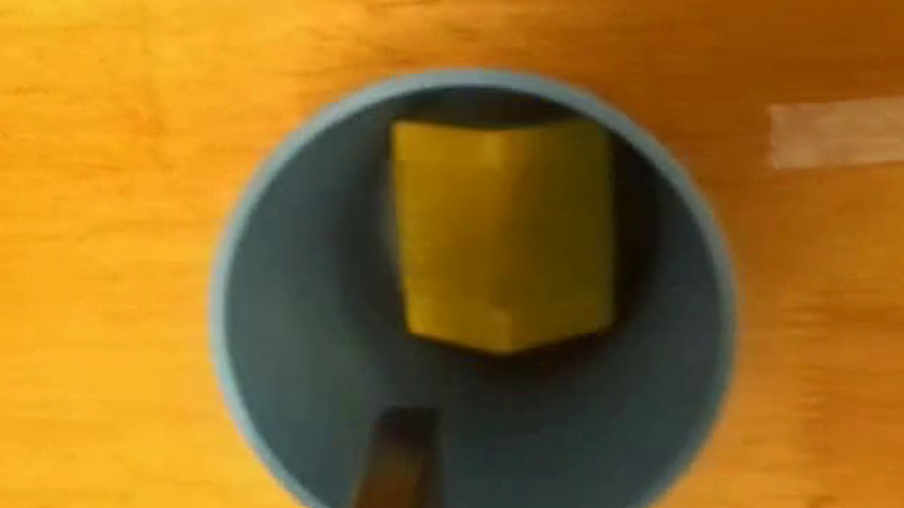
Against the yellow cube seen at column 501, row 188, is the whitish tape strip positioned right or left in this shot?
right

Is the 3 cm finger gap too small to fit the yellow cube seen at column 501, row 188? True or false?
true

